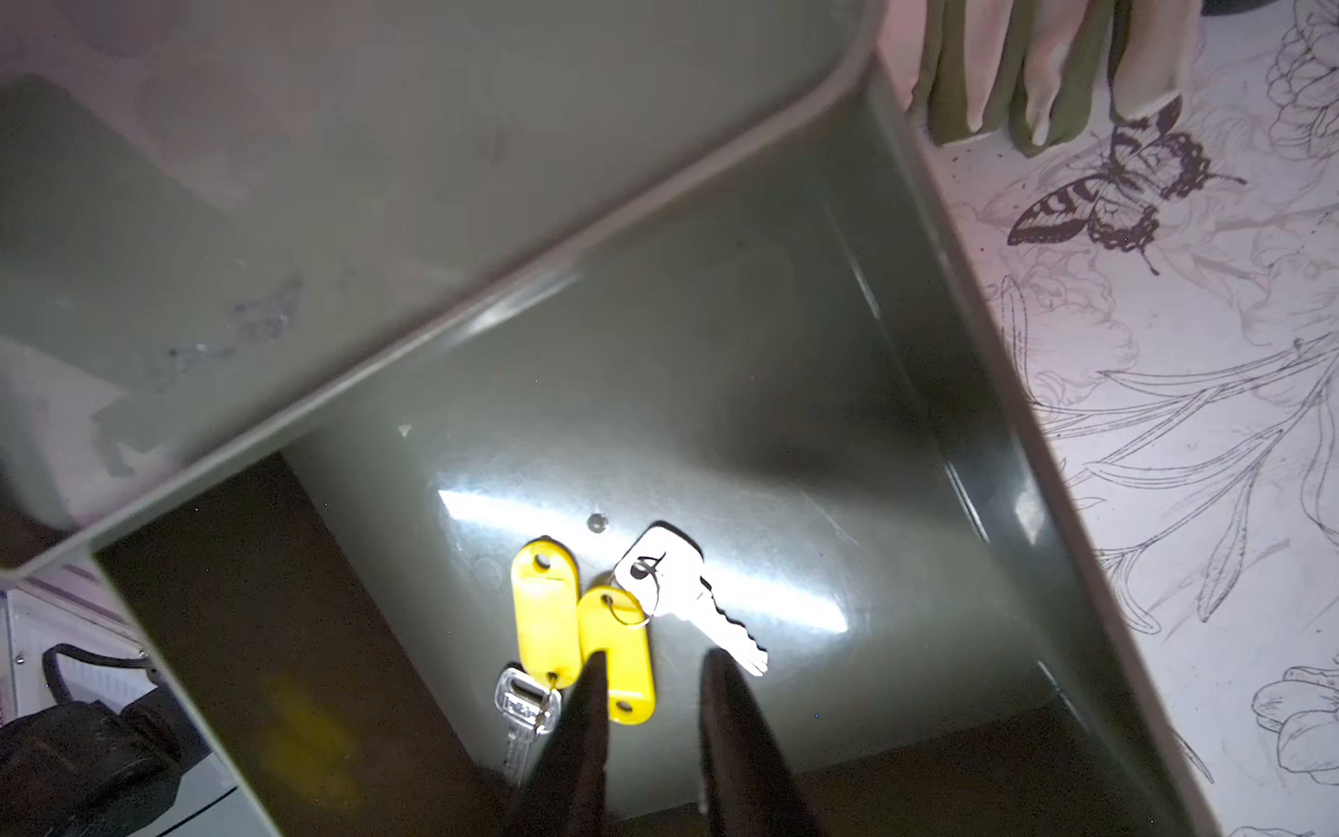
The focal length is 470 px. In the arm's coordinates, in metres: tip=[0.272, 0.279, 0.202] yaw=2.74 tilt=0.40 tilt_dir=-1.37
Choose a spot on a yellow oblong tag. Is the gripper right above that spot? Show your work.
Yellow oblong tag: at (611, 617)
Spot straight below the gripper: (698, 570)
Offset right in the picture ≈ -0.027 m
Offset up in the picture ≈ -0.017 m
Picture right, in the arm's axes = (cos(yaw), sin(yaw)) = (cos(2.74), sin(2.74)) = (-0.920, 0.391)
Picture up, in the arm's axes = (-sin(yaw), cos(yaw)) = (-0.391, -0.920)
Move = offset right × picture right + offset up × picture up = -0.027 × (-0.920, 0.391) + (-0.017) × (-0.391, -0.920) = (0.031, 0.005) m
Goal = tip + move = (0.272, 0.279) + (0.031, 0.005) = (0.303, 0.284) m
Length of the move = √(0.031² + 0.005²) = 0.031 m
Lined up (within 0.02 m)? 0.031 ≥ 0.02, so no
